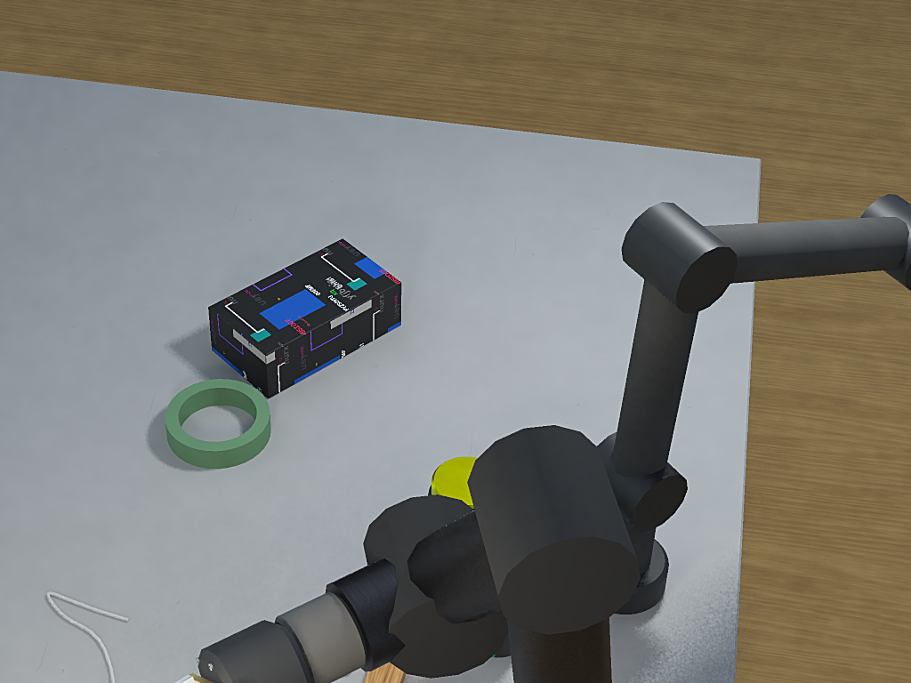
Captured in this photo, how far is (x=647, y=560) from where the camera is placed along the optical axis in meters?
1.522

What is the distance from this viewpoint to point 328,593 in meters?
1.197

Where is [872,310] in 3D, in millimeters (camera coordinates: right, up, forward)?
(781, 58, 3243)

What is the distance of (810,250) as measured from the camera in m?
1.398

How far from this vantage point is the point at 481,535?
3.505 feet

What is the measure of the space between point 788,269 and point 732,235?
75 mm

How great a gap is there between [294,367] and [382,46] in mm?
2262

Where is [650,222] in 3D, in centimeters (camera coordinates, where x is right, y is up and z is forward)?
(14.8, 9.0, 131.5)

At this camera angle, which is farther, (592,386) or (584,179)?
(584,179)

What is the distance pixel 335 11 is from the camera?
13.120 ft

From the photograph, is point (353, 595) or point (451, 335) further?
point (451, 335)

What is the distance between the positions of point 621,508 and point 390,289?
1.413 ft

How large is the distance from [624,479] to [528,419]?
0.937 feet

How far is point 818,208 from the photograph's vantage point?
3.479 meters

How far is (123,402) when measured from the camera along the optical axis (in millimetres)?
1724

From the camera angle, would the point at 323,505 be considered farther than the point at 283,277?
No

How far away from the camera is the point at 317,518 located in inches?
63.58
